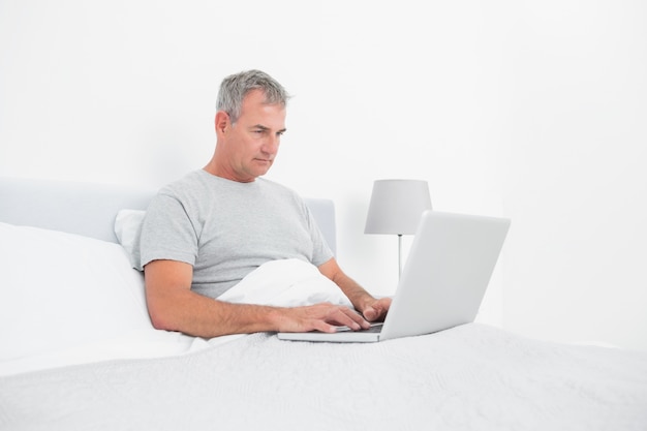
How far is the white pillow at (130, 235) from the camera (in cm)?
177.0
